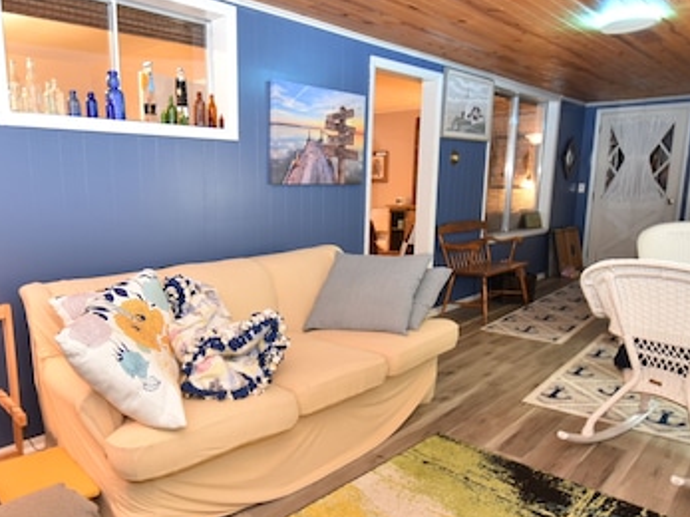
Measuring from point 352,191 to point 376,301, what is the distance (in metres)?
1.36

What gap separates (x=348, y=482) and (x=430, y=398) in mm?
997

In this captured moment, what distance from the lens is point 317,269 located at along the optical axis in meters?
3.17

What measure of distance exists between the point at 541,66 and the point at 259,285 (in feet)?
11.9

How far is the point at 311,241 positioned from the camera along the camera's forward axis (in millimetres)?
3739

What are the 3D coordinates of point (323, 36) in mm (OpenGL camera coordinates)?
(-173, 1472, -3556)

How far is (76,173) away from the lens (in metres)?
2.34

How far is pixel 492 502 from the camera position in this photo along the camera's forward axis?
2.22 meters

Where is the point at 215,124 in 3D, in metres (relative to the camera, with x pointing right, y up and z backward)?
(-0.76, 0.77, -2.96)

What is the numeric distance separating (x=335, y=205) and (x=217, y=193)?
1.10 meters

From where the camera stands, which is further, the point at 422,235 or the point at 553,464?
the point at 422,235

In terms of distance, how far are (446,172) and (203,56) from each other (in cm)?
268

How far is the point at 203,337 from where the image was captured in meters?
2.03

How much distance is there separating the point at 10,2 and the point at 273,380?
2.06 metres

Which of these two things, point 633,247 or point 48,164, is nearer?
point 48,164

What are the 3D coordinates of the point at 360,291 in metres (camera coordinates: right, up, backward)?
(0.06, -0.18, -2.96)

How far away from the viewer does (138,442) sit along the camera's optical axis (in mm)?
1579

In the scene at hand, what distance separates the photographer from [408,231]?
7404mm

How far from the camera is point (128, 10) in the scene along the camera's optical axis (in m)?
2.63

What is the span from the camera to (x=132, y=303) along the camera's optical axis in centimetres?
185

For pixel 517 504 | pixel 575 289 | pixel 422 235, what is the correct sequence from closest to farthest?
pixel 517 504
pixel 422 235
pixel 575 289

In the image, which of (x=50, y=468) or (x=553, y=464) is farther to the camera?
(x=553, y=464)

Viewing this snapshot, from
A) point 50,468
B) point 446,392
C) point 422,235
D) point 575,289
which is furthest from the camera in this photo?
point 575,289
